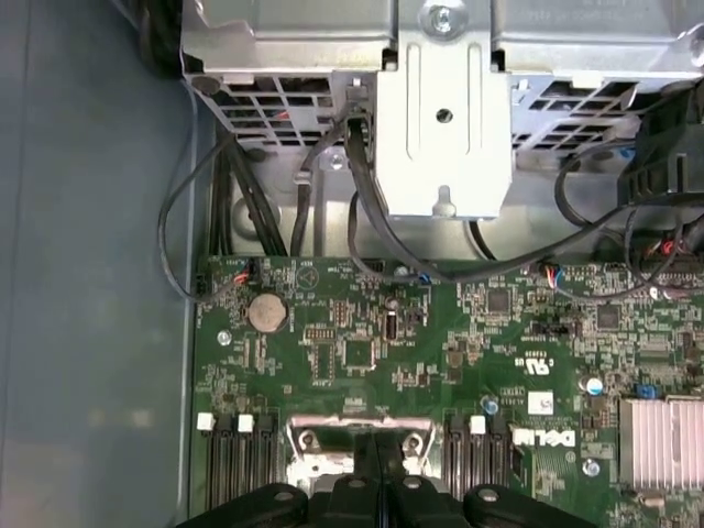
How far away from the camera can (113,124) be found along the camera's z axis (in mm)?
161

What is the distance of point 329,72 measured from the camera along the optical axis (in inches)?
6.31

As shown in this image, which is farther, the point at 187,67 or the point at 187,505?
the point at 187,505

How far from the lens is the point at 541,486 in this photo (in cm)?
22.6

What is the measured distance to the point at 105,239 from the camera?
15.7 centimetres

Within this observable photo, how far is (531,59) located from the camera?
158 millimetres

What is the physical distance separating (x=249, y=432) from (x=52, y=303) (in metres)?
0.12

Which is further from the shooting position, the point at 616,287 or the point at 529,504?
the point at 616,287

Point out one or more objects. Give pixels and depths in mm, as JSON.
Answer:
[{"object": "green board", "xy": [353, 353], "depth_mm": 232}, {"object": "drive cage", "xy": [440, 110], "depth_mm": 157}]

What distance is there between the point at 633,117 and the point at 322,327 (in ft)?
0.58

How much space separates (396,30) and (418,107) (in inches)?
1.20

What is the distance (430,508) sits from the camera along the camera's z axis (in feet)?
0.30

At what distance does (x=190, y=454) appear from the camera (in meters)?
0.23

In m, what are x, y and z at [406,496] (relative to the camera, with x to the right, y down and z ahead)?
(0.013, 0.051, 0.098)

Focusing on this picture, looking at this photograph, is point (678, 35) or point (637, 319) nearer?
point (678, 35)

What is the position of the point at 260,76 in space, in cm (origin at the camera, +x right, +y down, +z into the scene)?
(-3.4, -7.3, 16.5)

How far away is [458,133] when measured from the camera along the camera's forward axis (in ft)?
0.51

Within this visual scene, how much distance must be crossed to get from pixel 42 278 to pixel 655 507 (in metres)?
0.29
